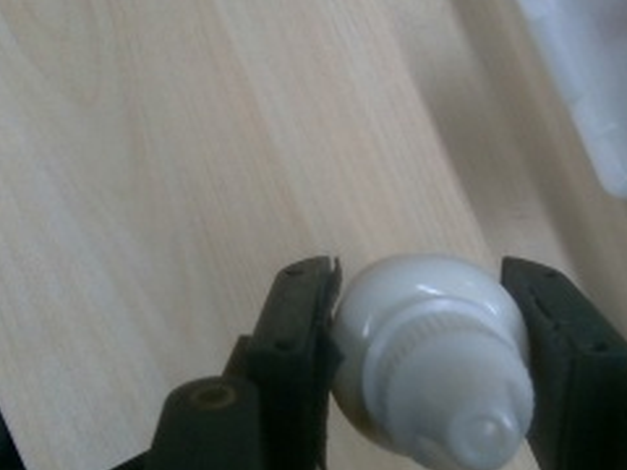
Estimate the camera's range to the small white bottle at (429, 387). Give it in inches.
2.8 in
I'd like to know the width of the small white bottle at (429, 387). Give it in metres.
0.026 m
